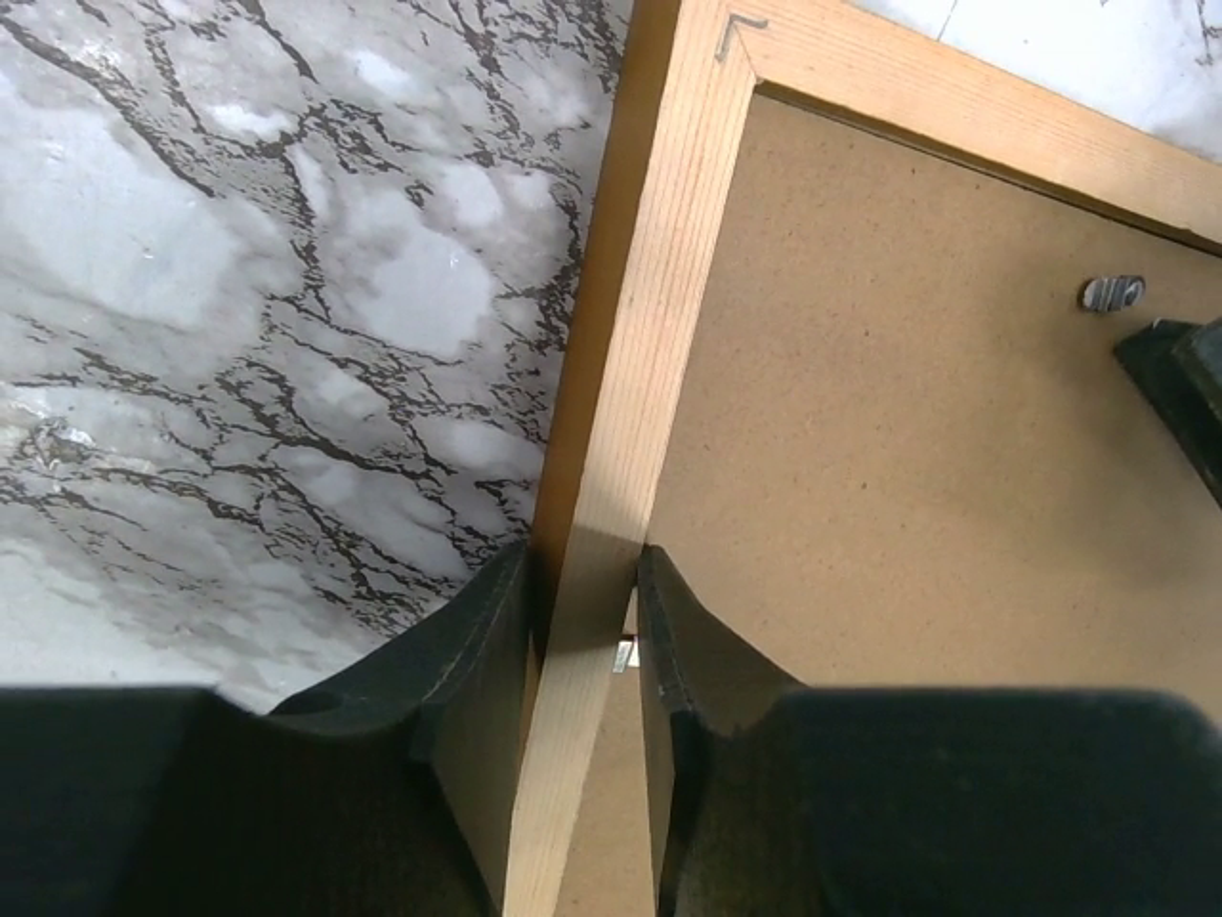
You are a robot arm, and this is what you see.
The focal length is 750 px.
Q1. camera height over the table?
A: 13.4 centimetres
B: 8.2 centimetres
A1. A

